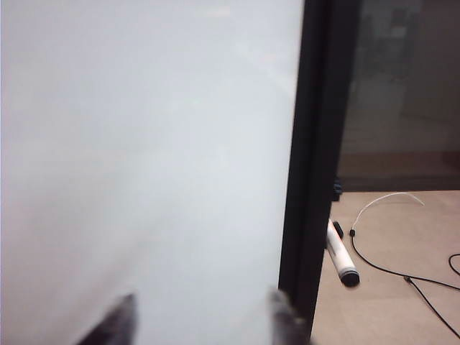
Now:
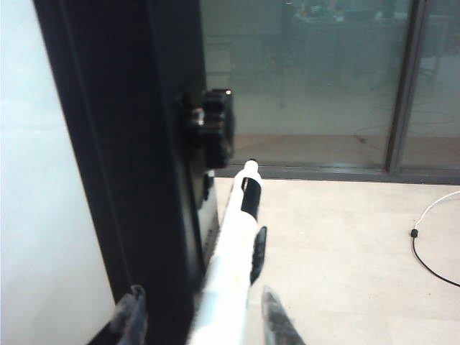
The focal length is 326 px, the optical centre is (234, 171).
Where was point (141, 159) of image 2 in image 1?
[318, 198]
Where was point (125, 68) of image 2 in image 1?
[322, 175]
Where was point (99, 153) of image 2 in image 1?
[305, 197]
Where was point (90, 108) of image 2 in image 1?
[307, 185]
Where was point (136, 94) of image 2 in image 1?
[323, 181]
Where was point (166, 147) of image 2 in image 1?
[327, 194]
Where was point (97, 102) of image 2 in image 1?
[311, 183]
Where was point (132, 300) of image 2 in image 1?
on the gripper
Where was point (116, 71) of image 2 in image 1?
[319, 176]
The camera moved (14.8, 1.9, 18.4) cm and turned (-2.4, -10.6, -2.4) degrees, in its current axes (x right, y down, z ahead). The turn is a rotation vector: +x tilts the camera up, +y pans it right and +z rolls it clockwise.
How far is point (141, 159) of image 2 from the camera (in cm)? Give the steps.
Match in image 1: (318, 198)
Lens distortion: small
Without the rotation = (318, 198) rotated by (2.4, 10.6, 2.4) degrees = (385, 191)
Shift in x = 385 − 141 = 244 px
Pixels from centre = 385 − 234 = 151 px
Depth = (focal length × move right − pixels from centre × move ahead) / shift = (326 × 14.8 − 151 × 18.4) / 244 = (4824.8 − 2778.4) / 244 = 2046.4 / 244 = 8.4 cm
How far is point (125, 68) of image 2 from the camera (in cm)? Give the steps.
Match in image 1: (322, 175)
Lens distortion: small
Without the rotation = (322, 175) rotated by (2.4, 10.6, 2.4) degrees = (391, 166)
Shift in x = 391 − 125 = 266 px
Pixels from centre = 391 − 234 = 157 px
Depth = (focal length × move right − pixels from centre × move ahead) / shift = (326 × 14.8 − 157 × 18.4) / 266 = (4824.8 − 2888.8) / 266 = 1936 / 266 = 7.3 cm
